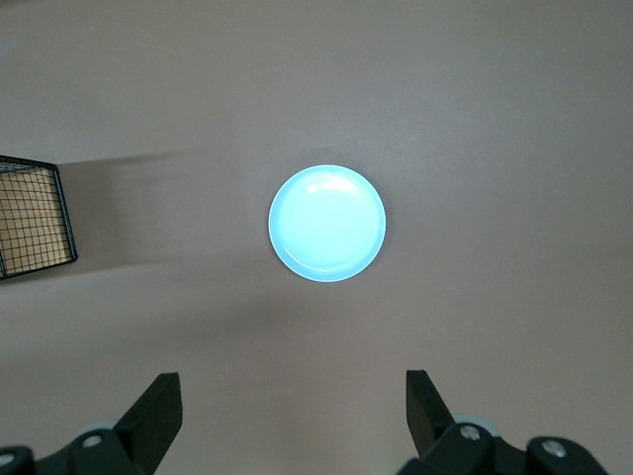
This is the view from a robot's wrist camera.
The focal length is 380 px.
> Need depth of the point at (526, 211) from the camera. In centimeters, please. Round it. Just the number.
62
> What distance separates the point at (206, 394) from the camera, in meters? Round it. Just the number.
0.65
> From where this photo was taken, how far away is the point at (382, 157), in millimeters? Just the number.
610
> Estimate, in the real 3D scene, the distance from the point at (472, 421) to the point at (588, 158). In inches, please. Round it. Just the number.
19
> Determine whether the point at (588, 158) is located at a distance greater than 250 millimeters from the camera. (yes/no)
yes
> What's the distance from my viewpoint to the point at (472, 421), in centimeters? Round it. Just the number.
66
